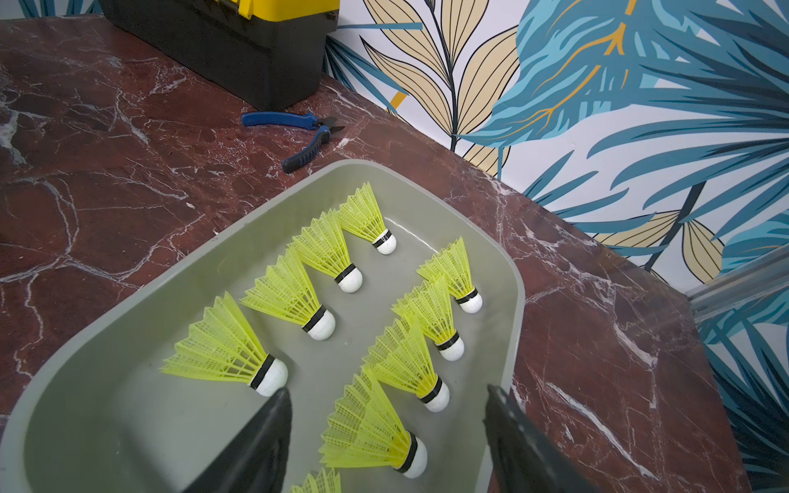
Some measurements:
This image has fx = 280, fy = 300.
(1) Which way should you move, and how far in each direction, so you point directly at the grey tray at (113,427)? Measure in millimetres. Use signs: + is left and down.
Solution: [184, 97]
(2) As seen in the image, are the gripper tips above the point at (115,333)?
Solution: nope
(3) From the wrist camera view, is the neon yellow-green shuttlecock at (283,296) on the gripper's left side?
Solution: yep
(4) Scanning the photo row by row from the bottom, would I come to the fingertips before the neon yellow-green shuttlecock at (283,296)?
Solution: yep
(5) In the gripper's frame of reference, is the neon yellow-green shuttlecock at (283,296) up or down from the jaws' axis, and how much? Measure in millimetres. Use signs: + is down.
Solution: 54
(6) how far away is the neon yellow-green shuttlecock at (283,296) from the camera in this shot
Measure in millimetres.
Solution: 234
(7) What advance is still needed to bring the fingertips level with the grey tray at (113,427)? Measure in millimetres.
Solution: 50
